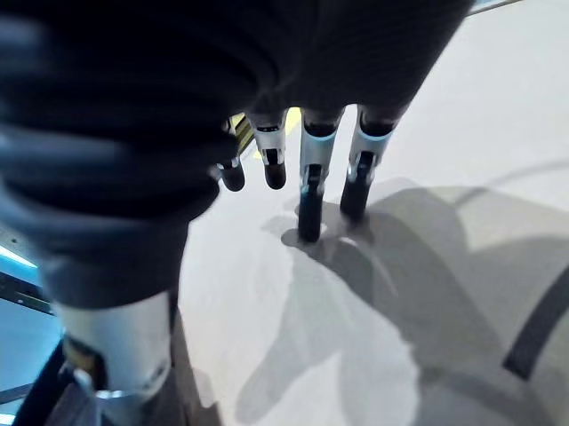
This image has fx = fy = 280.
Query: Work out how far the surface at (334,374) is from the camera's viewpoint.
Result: 10.5 cm
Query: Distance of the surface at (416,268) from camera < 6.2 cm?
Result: No
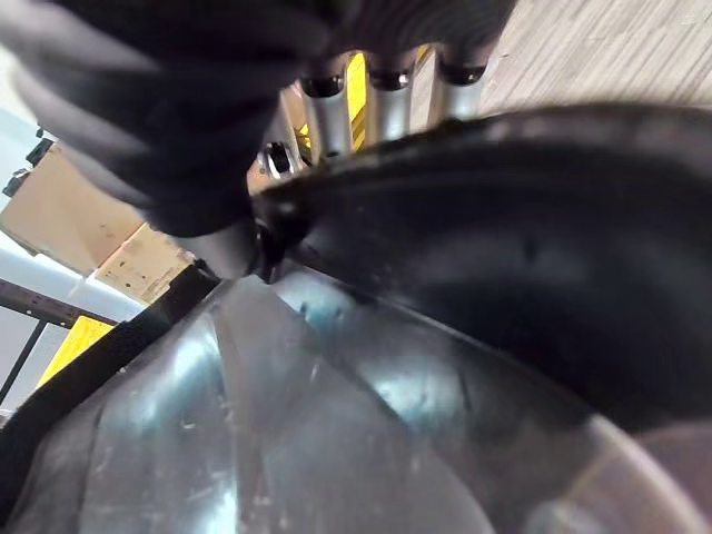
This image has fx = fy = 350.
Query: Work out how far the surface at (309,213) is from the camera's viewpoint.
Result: 8.5 cm
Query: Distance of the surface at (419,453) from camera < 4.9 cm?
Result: No
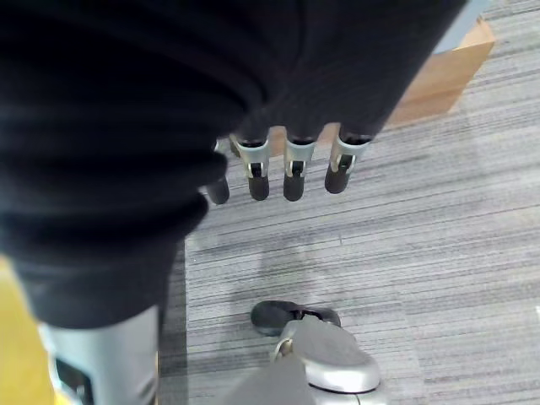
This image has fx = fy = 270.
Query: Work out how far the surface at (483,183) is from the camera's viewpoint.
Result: 55.9 cm
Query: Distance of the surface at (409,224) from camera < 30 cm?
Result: No
